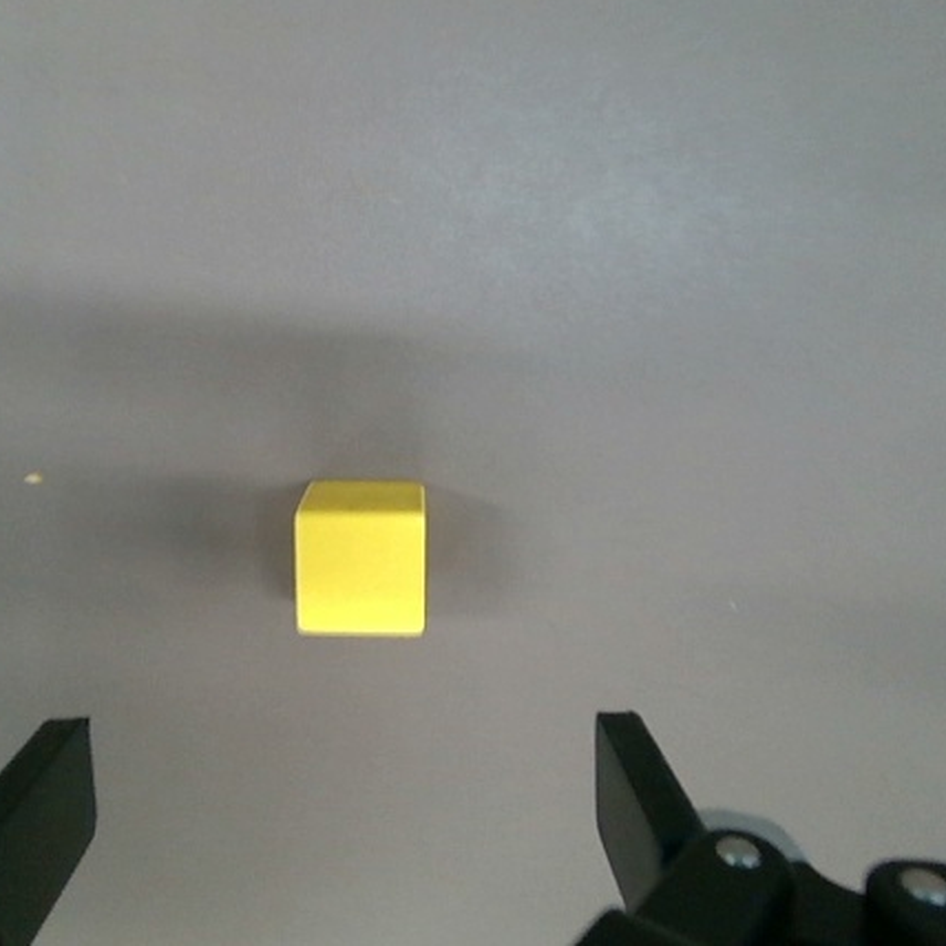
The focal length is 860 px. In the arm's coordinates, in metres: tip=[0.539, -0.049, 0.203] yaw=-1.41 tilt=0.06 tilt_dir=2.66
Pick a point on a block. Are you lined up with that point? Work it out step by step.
Block: pixel (359, 558)
Spot straight below the gripper: (382, 513)
Gap right in the picture ≈ -0.009 m
Gap up in the picture ≈ -0.016 m
Picture right, in the arm's axes = (cos(yaw), sin(yaw)) = (cos(-1.41), sin(-1.41)) = (0.160, -0.987)
Picture up, in the arm's axes = (-sin(yaw), cos(yaw)) = (0.987, 0.160)
Move = gap right × picture right + gap up × picture up = -0.009 × (0.160, -0.987) + (-0.016) × (0.987, 0.160) = (-0.017, 0.006) m
Goal = tip + move = (0.539, -0.049) + (-0.017, 0.006) = (0.522, -0.043) m
Distance to move = √((-0.017)² + 0.006²) = 0.018 m
Lined up (within 0.02 m)? 0.018 < 0.02, so yes
